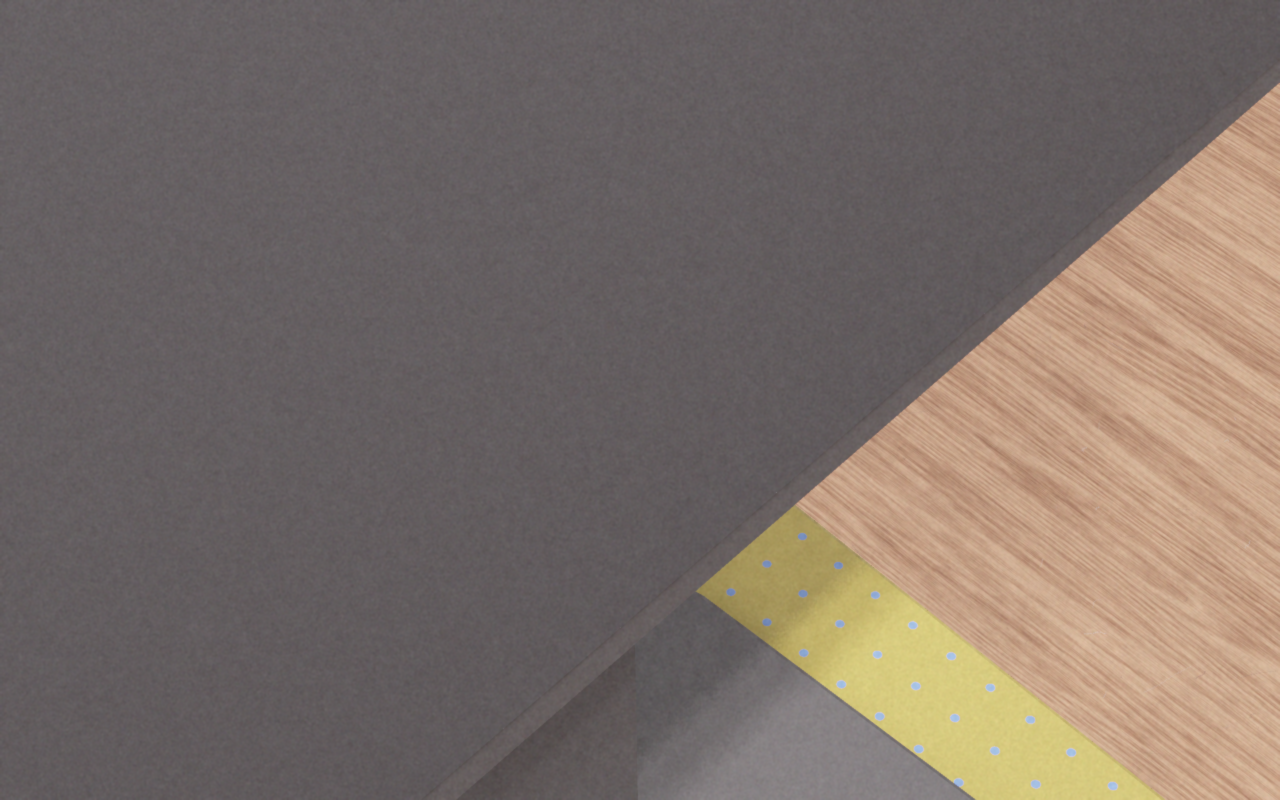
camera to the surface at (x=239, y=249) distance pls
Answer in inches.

13.5 in

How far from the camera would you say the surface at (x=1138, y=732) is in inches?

64.8 in

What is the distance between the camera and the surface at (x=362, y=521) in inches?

15.9 in

